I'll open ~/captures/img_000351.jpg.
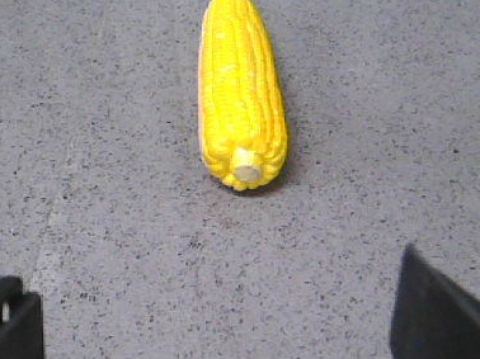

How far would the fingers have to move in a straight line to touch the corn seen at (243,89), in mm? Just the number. 248
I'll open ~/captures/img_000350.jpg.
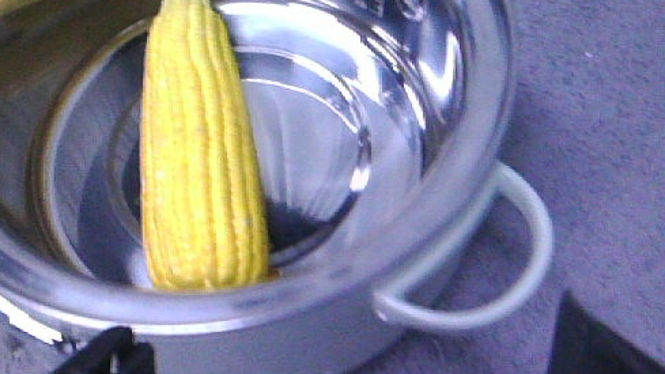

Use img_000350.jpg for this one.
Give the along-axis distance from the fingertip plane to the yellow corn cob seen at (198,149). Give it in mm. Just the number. 174
